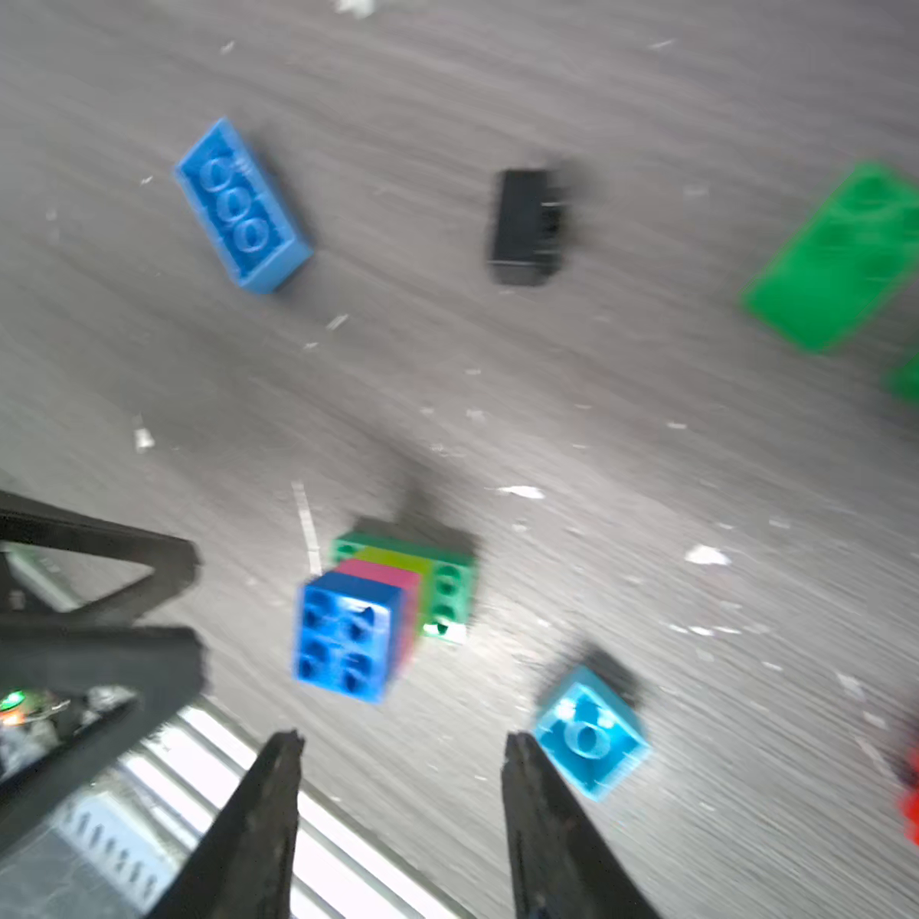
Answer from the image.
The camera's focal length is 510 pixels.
Input: distance camera the blue square brick at (588, 729)
Don't use digits.
Output: two hundred five millimetres
Input: Does the blue square brick at (588, 729) appear on the right-hand side relative to the gripper?
Output: yes
